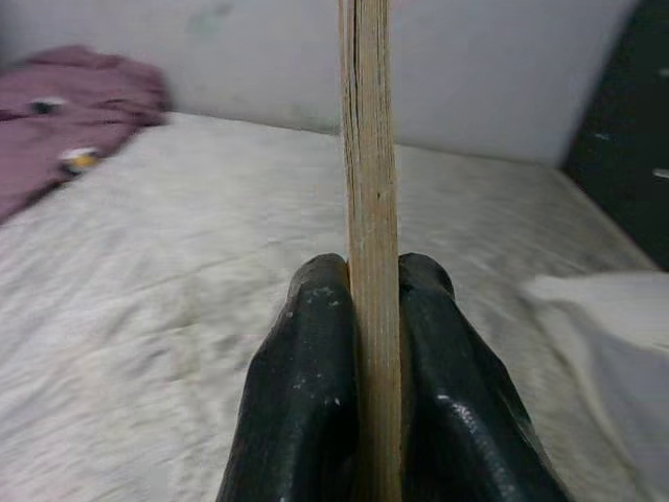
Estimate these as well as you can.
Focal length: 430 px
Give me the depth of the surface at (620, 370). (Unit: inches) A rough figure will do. I'd estimate 20in.
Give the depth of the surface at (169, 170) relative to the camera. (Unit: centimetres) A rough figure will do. I'd say 97cm.
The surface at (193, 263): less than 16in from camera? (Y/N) N
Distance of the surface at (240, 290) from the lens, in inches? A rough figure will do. 26in.
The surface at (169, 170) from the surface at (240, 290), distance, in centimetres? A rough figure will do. About 45cm, straight-line.
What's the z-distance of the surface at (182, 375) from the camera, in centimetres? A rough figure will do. Looks like 52cm.
